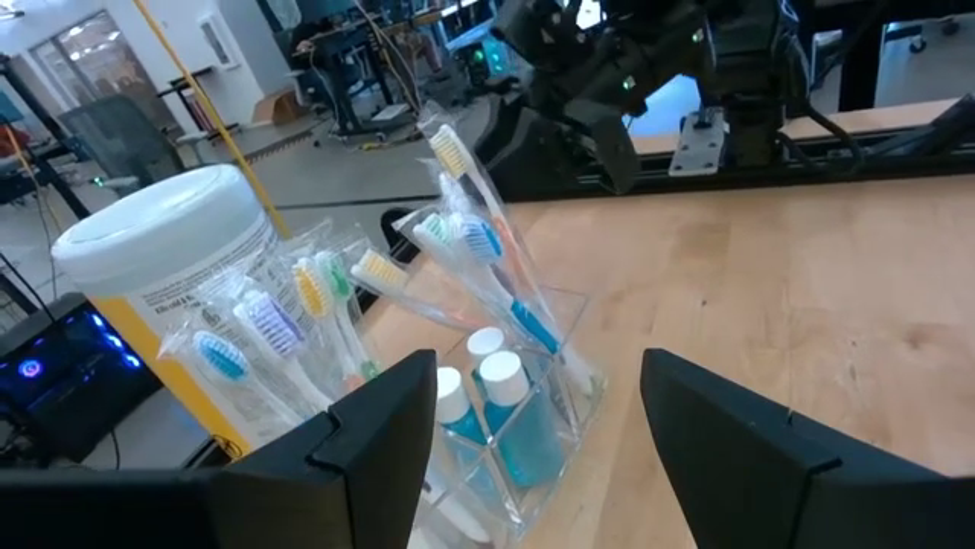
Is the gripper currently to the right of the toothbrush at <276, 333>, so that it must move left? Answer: Yes.
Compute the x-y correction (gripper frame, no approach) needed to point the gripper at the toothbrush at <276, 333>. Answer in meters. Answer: Left: 0.099 m, down: 0.035 m.
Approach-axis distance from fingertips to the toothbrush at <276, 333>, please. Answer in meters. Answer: Approx. 0.087 m.
